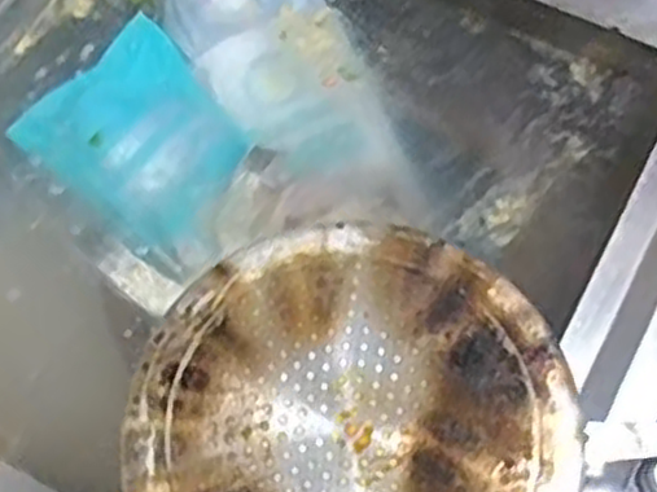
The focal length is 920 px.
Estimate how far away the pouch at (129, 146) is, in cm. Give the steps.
Endpoints: (66, 80), (218, 255)
Actual size ~ 20.1 cm
Apparent size = sqrt((218 - 66)**2 + (255 - 80)**2) = 232 px
Distance = focal length * actual size / apparent size = 920 * 20.1 / 232 = 79.7 cm
